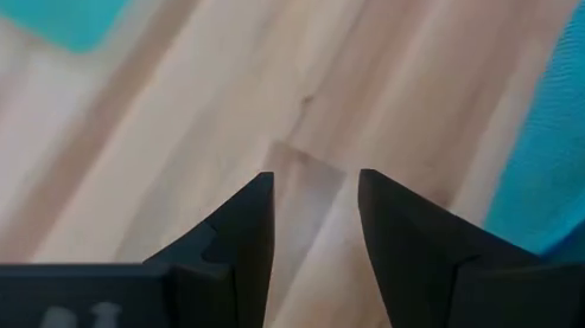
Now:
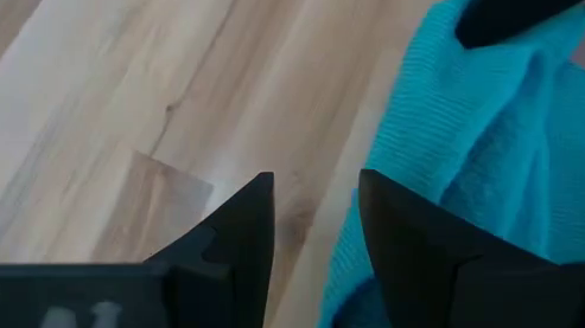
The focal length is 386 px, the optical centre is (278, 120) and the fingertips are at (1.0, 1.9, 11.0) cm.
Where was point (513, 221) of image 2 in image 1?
out of view
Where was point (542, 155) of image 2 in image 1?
out of view
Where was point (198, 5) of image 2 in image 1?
[333, 6]
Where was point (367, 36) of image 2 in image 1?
[506, 29]
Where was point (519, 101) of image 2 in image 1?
out of view
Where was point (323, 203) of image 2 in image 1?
[460, 193]
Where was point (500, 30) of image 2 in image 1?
out of view
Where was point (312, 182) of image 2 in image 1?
[447, 174]
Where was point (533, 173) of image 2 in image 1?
out of view
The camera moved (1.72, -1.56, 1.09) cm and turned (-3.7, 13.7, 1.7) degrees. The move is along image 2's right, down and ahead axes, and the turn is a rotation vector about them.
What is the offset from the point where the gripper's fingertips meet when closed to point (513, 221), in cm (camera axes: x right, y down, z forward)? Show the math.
Match in image 1: out of view, so can't triangulate
Estimated depth ≈ 13.4 cm
Right of the camera ≈ 8.3 cm
Down from the camera ≈ 3.6 cm
Offset = (right, down, depth) - fingertips = (8.3, 3.6, 13.4) - (1.0, 1.9, 11.0) = (7.3, 1.7, 2.4) cm
Between the fingers? no
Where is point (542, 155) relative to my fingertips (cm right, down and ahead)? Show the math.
Match in image 1: out of view, so can't triangulate
Estimated depth ≈ 14.1 cm
Right of the camera ≈ 9.8 cm
Down from the camera ≈ 1.3 cm
Offset = (right, down, depth) - fingertips = (9.8, 1.3, 14.1) - (1.0, 1.9, 11.0) = (8.8, -0.6, 3.1) cm
Between the fingers? no
